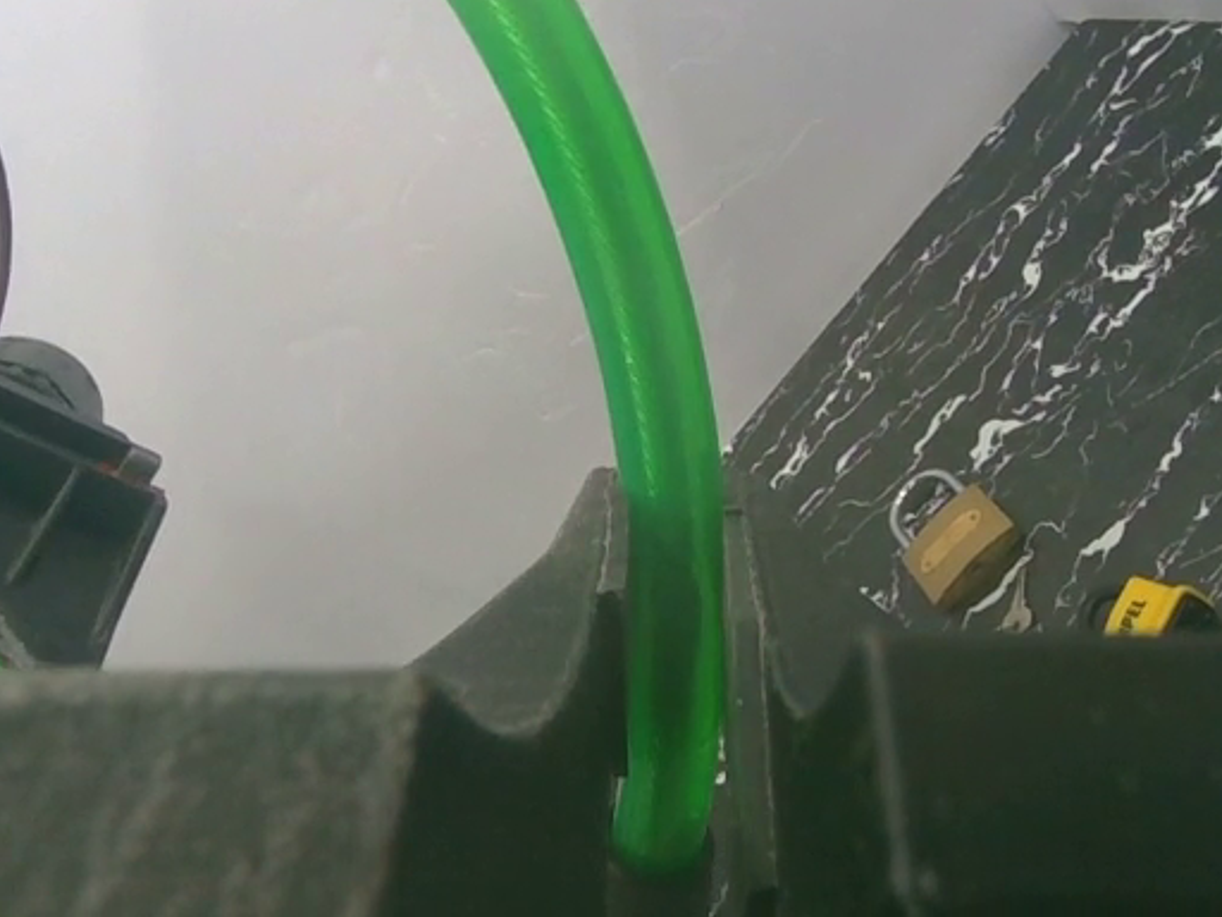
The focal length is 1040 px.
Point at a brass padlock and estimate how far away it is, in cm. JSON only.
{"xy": [963, 550], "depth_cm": 60.7}
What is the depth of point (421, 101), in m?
0.801
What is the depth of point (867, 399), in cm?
79.4
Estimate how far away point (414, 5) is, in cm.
77.7
